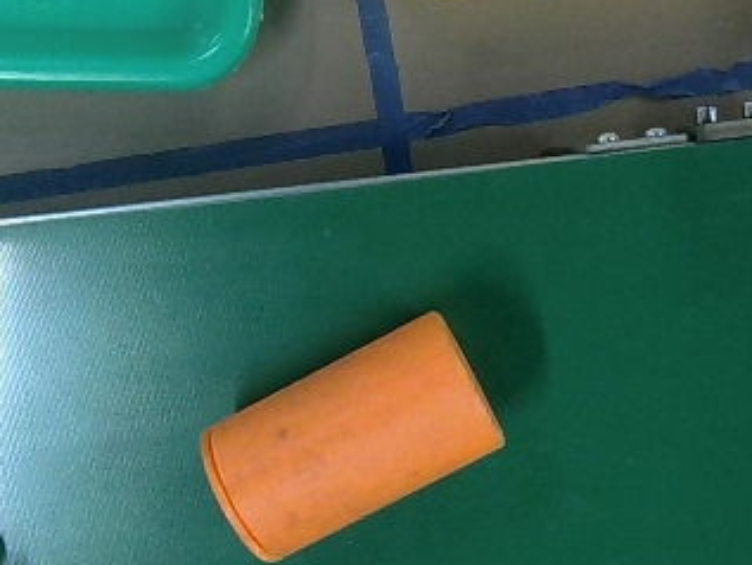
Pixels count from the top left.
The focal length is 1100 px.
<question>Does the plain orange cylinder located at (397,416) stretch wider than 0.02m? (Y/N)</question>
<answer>Y.</answer>
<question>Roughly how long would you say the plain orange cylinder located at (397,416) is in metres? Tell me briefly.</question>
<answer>It measures roughly 0.085m.</answer>
